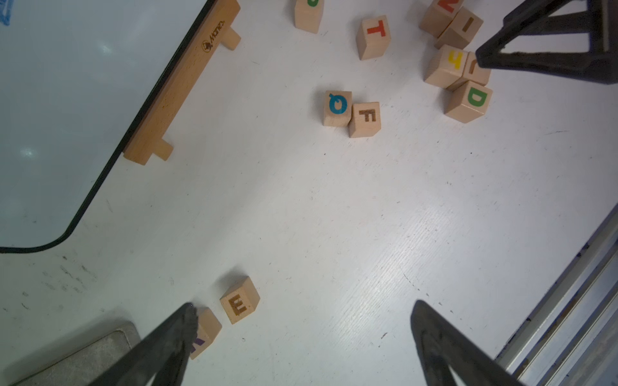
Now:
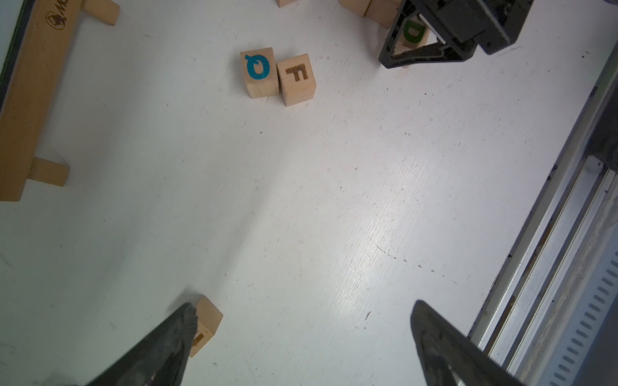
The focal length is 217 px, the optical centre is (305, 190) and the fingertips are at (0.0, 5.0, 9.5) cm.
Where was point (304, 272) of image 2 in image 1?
[335, 280]
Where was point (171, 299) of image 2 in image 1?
[222, 272]
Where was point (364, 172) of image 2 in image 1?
[404, 207]
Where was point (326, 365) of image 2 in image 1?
[337, 370]
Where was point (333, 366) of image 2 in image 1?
[344, 373]
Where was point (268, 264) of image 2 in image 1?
[307, 264]
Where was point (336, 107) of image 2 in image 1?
[391, 147]
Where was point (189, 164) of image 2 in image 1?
[262, 166]
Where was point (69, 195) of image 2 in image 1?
[168, 168]
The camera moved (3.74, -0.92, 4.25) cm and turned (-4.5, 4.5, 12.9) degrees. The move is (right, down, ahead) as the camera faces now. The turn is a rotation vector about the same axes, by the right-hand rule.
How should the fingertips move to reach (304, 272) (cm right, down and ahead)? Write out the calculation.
Match in image 1: (335, 280)
Lens distortion: small
Corrected for the turn = (335, 280) rotated by (4.5, -4.5, -12.9) degrees = (334, 253)
Shift in x = 334 - 304 = 30 px
Pixels from centre = 334 - 305 = 29 px
Depth = (focal length · move right - pixels from centre · move ahead) / shift = (217 · 3.74 - 29 · 4.25) / 30 = (811.58 - 123.25) / 30 = 688.33 / 30 = 22.9 cm
Right of the camera ≈ -0.1 cm
Down from the camera ≈ 8.2 cm
From the fingertips = (right, down, depth) - fingertips = (-0.1, 8.2, 22.9) - (0.0, 5.0, 9.5) = (-0.1, 3.2, 13.4) cm
Is that point where the fingertips would close? no
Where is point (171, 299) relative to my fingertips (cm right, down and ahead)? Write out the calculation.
Match in image 1: (222, 272)
Lens distortion: small
Corrected for the turn = (222, 272) rotated by (4.5, -4.5, -12.9) degrees = (224, 273)
Shift in x = 224 - 171 = 53 px
Pixels from centre = 224 - 305 = -81 px
Depth = (focal length · move right - pixels from centre · move ahead) / shift = (217 · 3.74 - (-81) · 4.25) / 53 = (811.58 - (-344.25)) / 53 = 1155.83 / 53 = 21.8 cm
Right of the camera ≈ -13.4 cm
Down from the camera ≈ 10.4 cm
From the fingertips = (right, down, depth) - fingertips = (-13.4, 10.4, 21.8) - (0.0, 5.0, 9.5) = (-13.4, 5.4, 12.3) cm
Is that point where the fingertips would close? no
